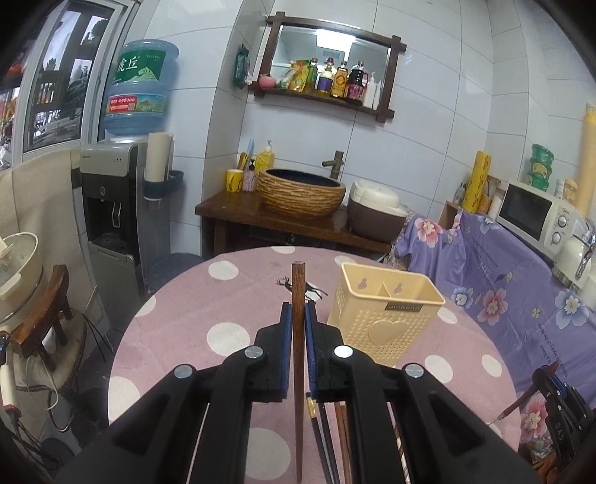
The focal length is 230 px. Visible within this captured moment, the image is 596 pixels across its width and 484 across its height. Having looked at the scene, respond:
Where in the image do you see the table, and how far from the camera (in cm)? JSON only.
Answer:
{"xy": [179, 320], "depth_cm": 33.4}

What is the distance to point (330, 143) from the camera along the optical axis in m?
1.115

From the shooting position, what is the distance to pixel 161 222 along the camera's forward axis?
857mm

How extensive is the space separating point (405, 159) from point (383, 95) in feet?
1.246

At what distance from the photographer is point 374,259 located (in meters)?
0.898

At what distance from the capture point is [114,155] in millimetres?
518

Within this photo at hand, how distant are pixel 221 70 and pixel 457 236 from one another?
1307mm

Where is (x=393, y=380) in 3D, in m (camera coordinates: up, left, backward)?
(-0.045, -0.033, -0.065)

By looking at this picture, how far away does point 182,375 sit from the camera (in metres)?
0.061

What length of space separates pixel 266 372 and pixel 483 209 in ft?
4.513

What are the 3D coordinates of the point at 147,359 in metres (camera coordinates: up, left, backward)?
(-0.158, 0.218, -0.250)

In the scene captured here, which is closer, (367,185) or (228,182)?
(367,185)

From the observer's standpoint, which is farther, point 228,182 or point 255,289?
point 228,182

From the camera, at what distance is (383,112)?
37.84 inches

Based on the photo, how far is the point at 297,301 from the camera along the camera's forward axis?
11.6 centimetres

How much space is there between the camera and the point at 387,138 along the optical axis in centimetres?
107.5

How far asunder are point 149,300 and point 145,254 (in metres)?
0.544

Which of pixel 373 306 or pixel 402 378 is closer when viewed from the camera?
pixel 402 378
